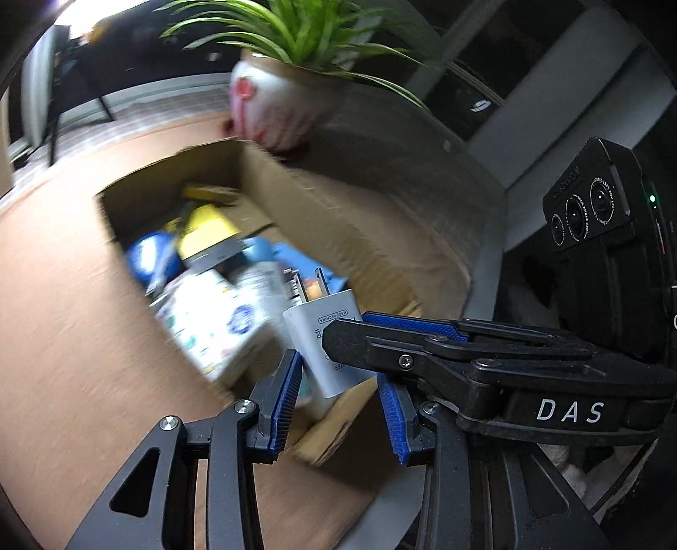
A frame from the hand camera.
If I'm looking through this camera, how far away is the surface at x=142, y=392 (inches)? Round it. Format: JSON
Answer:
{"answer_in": 6}
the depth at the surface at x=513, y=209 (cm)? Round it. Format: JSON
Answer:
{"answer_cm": 82}
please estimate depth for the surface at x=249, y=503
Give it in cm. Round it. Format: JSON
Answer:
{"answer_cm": 4}
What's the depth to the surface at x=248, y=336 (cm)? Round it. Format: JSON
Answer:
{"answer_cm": 15}
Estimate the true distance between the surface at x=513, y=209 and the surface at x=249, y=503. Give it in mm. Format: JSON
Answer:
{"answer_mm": 1102}
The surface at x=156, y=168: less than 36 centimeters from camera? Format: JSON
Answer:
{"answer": true}
